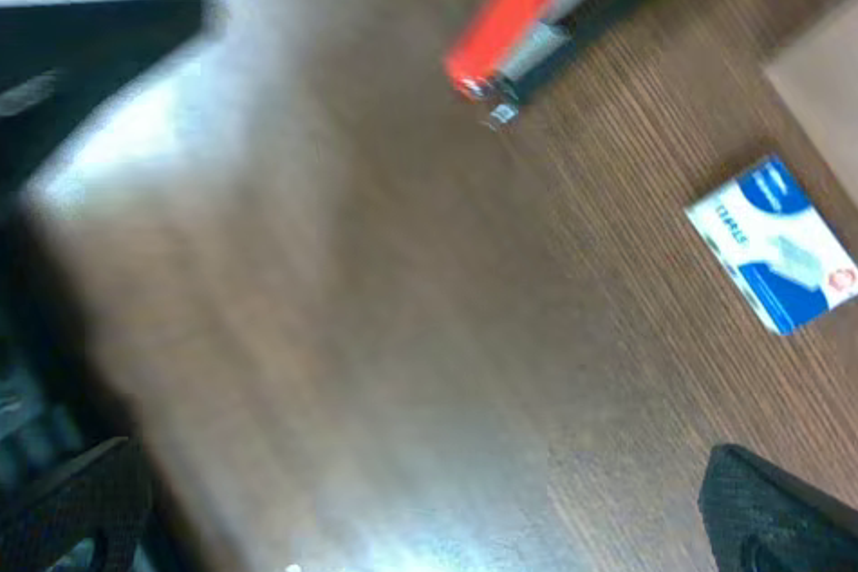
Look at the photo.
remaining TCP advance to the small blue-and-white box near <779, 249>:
11 cm.
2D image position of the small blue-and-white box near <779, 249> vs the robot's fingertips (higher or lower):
Higher.
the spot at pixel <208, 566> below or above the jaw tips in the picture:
Below.
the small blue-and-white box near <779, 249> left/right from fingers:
12 cm right.
